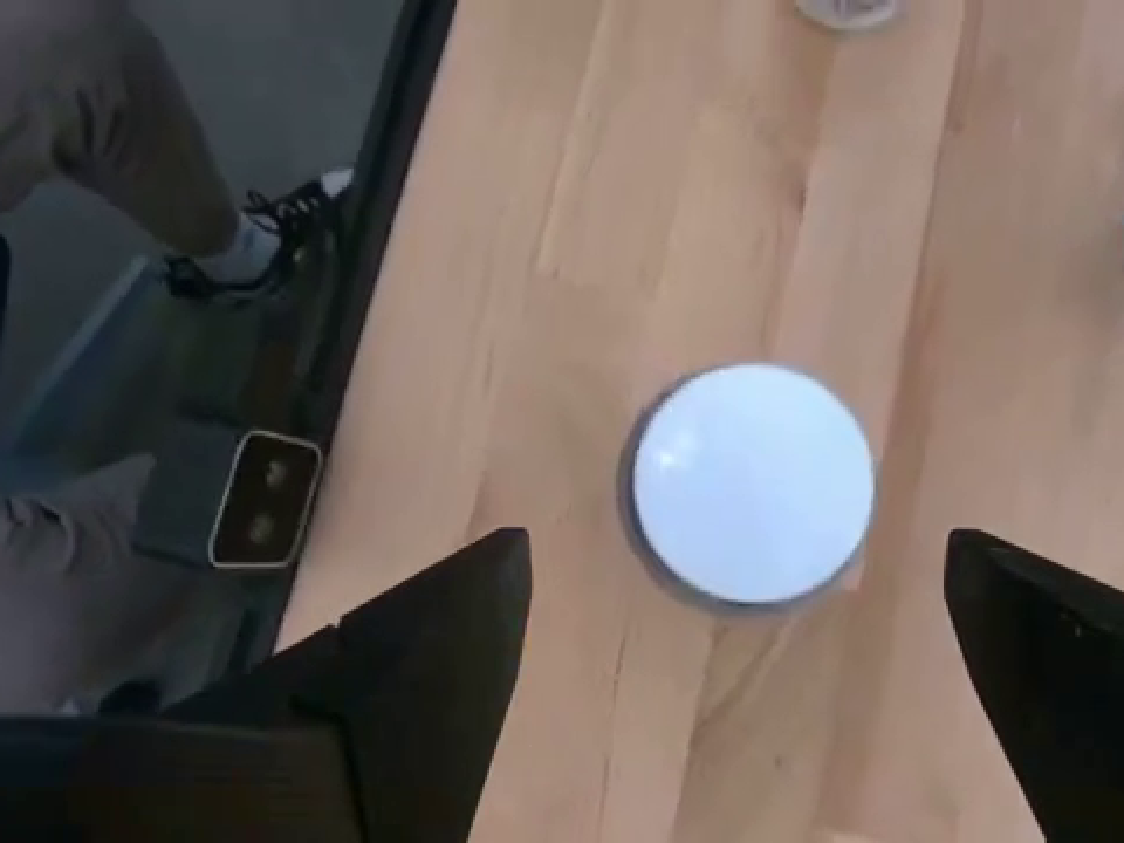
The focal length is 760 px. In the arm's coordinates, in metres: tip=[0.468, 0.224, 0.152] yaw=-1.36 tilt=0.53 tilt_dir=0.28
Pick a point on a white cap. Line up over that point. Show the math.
White cap: pixel (752, 483)
Going straight down, the gripper lands at: (738, 556)
Gap right in the image: about 0.003 m
Gap up in the image: about 0.015 m
Image right, in the arm's axes = (cos(yaw), sin(yaw)) = (cos(-1.36), sin(-1.36)) = (0.209, -0.978)
Image up, in the arm's axes = (-sin(yaw), cos(yaw)) = (0.978, 0.209)
Move = gap right * image right + gap up * image up = 0.003 * (0.209, -0.978) + 0.015 * (0.978, 0.209) = (0.015, 0.000) m
New position = tip + move = (0.468, 0.224) + (0.015, 0.000) = (0.483, 0.224) m
Distance to move = sqrt(0.015^2 + 0.000^2) = 0.015 m
Already lined up (within 0.02 m)? 0.015 < 0.02, so yes
